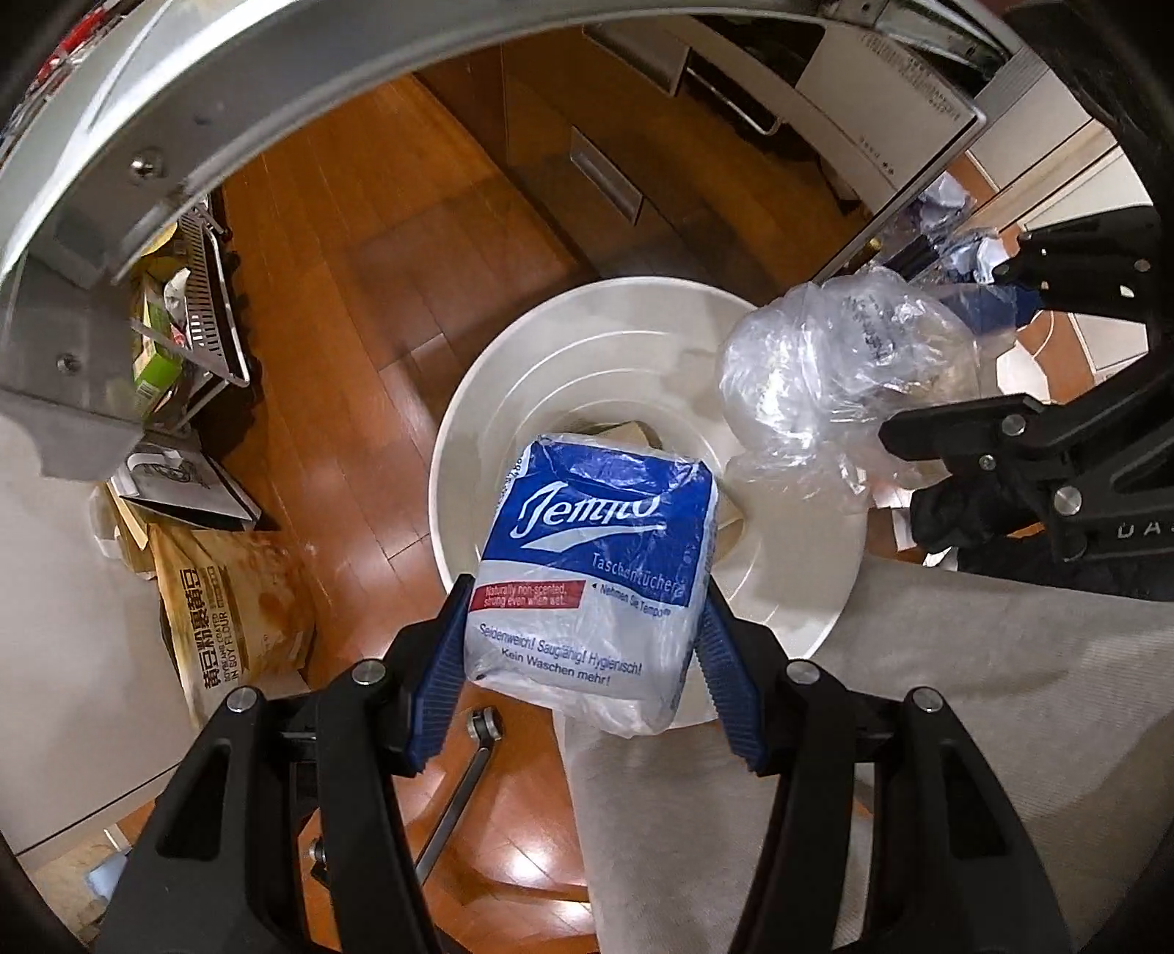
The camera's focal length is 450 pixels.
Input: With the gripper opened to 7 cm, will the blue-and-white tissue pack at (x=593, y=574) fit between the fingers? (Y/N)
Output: Y
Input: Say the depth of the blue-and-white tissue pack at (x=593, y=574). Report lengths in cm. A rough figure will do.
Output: 10
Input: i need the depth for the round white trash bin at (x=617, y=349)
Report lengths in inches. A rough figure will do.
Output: 13
